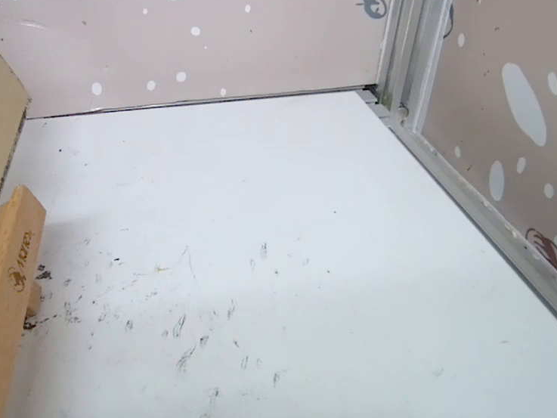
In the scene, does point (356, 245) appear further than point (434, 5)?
No

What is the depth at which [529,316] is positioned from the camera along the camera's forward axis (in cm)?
28.4

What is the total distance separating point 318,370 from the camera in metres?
0.243

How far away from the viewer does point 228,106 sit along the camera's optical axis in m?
0.450

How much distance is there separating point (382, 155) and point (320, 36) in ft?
0.512

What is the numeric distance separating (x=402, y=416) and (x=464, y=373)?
0.137 feet

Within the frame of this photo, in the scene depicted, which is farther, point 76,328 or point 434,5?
point 434,5

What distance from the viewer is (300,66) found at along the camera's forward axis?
0.509 meters

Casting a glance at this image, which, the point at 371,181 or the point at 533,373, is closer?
the point at 533,373

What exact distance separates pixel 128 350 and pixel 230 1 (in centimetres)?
32.2

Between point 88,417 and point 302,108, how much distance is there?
0.315 m

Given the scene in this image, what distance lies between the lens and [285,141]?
1.339 ft

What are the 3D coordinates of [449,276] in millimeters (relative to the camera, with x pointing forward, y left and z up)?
(302, -94, -36)

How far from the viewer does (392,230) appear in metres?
0.331

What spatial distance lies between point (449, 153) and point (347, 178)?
161 mm

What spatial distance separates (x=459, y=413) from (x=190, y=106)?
326 mm

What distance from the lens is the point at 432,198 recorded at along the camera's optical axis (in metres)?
0.362

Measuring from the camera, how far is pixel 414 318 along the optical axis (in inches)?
10.81

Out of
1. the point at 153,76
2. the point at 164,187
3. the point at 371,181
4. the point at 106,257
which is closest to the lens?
the point at 106,257

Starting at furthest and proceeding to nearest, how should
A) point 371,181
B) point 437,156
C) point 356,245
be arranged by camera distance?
point 437,156 → point 371,181 → point 356,245

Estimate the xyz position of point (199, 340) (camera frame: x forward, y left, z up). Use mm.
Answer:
(250, 41, -62)

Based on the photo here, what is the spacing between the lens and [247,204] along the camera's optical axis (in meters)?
0.340

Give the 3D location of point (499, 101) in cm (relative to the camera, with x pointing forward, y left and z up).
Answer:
(42.0, -16.5, 7.5)
